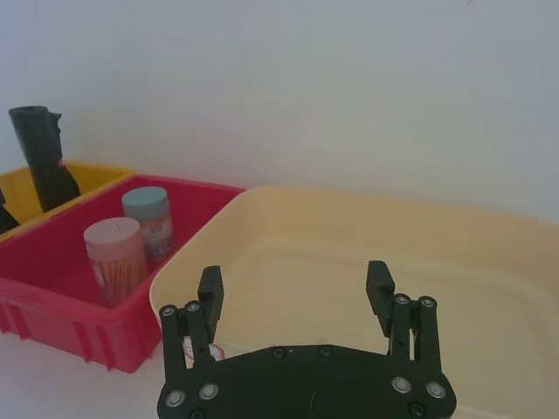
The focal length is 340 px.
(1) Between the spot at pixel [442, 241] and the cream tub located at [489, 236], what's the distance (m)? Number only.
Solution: 0.045
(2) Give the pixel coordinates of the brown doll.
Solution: no brown doll visible
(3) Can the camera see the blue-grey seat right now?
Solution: no
